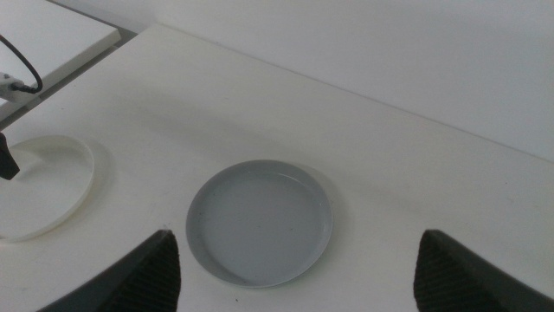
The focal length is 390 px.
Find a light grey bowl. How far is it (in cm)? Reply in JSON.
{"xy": [259, 220], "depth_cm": 51.7}
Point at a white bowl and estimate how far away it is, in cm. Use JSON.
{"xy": [39, 187], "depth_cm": 57.9}
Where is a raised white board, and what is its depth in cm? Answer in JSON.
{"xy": [60, 35], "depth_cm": 83.1}
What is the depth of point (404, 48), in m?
0.562
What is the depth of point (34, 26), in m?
0.861
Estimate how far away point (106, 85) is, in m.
0.715
